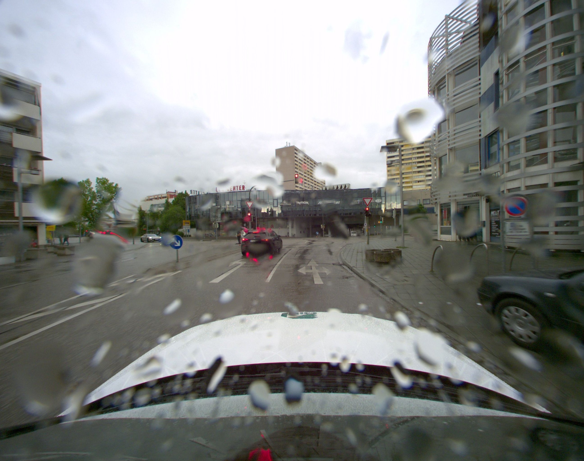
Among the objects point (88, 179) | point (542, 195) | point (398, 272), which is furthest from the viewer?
point (88, 179)

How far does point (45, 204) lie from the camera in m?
19.3

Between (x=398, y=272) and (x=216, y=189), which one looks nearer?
(x=398, y=272)

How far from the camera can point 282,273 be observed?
7488mm

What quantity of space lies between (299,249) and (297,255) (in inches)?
133

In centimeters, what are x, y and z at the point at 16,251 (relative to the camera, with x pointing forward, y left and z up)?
(1199, 1536, -122)

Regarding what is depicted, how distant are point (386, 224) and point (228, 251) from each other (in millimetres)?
59468

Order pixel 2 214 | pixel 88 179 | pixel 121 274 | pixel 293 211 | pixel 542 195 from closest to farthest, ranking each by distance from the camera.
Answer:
1. pixel 121 274
2. pixel 542 195
3. pixel 2 214
4. pixel 88 179
5. pixel 293 211

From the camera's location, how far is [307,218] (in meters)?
71.6

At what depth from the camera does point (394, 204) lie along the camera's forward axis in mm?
56309

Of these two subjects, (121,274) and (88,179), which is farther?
(88,179)

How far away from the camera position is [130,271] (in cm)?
823

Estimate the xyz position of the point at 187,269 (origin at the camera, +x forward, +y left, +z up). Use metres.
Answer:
(8.40, 4.18, -1.53)

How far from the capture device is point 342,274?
24.2 feet

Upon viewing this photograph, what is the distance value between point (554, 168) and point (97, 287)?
15.3 m

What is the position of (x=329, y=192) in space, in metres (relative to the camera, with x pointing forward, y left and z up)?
(59.38, -9.21, 9.98)

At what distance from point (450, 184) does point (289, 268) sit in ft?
52.6

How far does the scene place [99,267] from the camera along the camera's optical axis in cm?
960

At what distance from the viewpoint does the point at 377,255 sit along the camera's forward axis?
8.69m

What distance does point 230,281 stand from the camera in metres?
6.41

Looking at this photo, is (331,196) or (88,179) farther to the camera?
(331,196)

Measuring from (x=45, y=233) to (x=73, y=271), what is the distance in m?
16.6

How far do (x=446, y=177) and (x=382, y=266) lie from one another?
1395cm
